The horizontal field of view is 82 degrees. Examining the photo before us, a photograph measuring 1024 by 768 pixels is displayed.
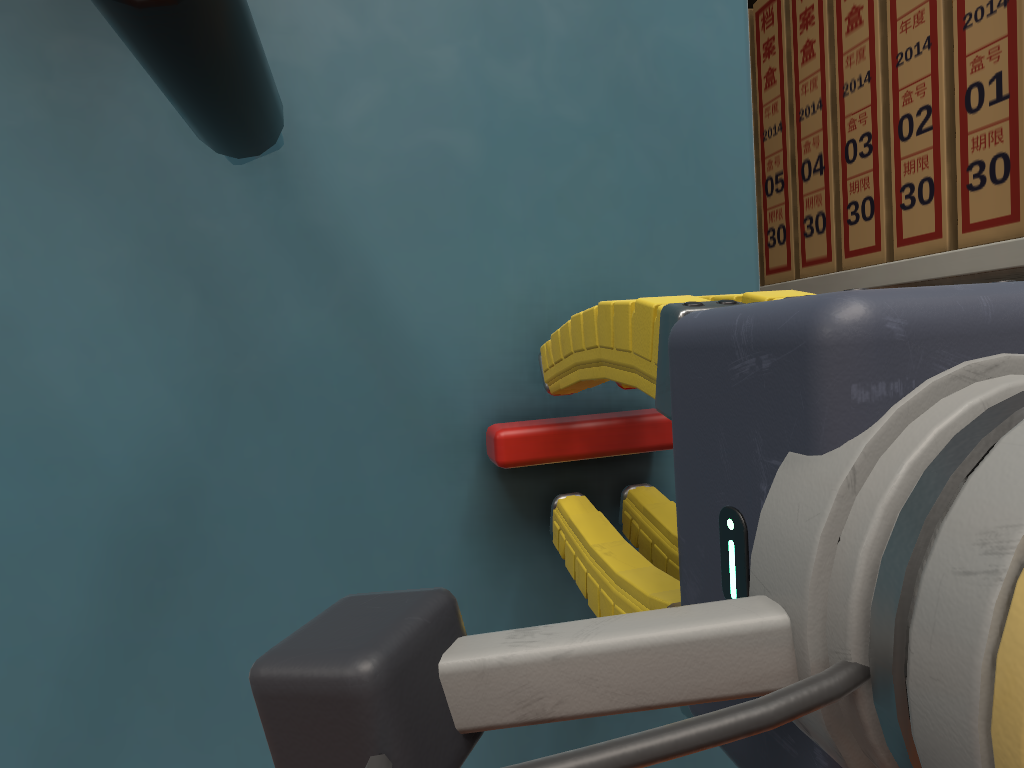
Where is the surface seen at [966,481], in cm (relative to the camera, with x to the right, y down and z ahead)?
(5.2, 1.1, 6.6)

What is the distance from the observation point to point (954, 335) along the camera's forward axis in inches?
3.19

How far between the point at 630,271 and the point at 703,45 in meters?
0.108

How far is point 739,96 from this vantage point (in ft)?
0.881

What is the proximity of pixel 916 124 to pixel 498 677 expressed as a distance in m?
0.563

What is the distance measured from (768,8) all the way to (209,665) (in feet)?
2.463

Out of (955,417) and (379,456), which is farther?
(379,456)

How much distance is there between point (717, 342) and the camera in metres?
0.105

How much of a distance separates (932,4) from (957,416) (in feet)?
1.782

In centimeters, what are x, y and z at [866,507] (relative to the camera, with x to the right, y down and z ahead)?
(4.6, 1.6, 7.5)

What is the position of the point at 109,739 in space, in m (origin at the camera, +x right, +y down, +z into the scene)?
(-0.150, 0.133, 0.218)

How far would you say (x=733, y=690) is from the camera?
0.080 m

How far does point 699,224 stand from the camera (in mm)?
266

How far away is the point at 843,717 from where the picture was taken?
0.079 meters

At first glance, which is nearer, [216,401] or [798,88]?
[216,401]

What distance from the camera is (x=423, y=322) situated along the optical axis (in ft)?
0.784

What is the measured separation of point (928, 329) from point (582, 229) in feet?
0.607

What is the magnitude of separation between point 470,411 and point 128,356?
0.129 metres

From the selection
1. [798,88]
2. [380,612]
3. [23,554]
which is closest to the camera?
[380,612]

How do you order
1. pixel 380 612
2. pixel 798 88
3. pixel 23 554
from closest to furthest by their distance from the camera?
1. pixel 380 612
2. pixel 23 554
3. pixel 798 88

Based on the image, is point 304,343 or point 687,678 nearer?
point 687,678

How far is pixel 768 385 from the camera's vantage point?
9.2 centimetres

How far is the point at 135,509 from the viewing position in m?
0.217
